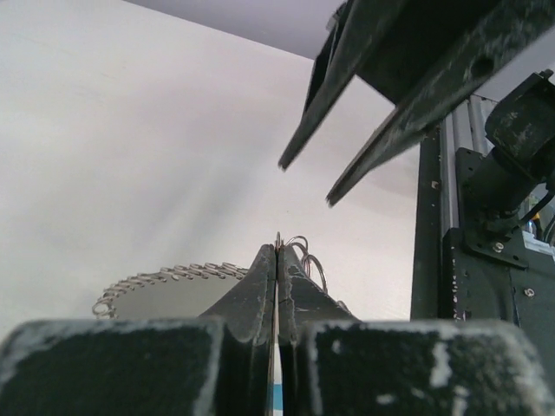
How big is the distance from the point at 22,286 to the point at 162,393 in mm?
324

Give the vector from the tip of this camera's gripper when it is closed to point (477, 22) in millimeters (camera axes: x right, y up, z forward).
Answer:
(76, 89, -10)

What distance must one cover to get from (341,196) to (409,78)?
7.5 centimetres

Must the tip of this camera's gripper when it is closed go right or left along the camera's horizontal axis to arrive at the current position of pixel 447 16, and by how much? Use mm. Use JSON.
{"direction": "right", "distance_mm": 72}

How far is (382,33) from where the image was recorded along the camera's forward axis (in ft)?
0.481

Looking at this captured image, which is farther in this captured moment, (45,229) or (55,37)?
(55,37)

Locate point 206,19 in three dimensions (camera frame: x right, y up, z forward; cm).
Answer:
(-13.7, 36.5, 72.7)

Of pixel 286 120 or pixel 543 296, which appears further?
pixel 286 120

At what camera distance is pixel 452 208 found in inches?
17.39

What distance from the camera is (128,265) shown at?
31.8 centimetres

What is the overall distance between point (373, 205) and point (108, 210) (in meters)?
0.278

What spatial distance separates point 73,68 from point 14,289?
0.348m

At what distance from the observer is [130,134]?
438mm

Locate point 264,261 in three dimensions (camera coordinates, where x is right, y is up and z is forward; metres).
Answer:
(-0.004, -0.018, 0.124)

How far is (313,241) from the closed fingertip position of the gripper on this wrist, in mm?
227

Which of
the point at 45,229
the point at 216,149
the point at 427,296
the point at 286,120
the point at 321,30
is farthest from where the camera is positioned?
the point at 321,30

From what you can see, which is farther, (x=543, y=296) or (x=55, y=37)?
(x=55, y=37)

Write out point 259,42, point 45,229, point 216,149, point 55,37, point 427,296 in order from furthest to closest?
point 259,42, point 55,37, point 216,149, point 427,296, point 45,229

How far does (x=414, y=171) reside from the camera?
488 millimetres

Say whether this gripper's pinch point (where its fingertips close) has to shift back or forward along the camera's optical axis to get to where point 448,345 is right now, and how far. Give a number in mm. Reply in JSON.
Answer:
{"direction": "back", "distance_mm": 117}

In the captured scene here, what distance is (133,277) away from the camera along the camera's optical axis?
0.303 metres

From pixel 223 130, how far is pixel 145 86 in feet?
0.453

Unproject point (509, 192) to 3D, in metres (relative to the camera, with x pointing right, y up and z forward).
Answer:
(0.256, 0.017, 0.406)

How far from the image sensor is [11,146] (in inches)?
15.39

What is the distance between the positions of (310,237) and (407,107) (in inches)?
9.30

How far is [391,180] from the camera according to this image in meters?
0.463

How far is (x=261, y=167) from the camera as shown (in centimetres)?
43.7
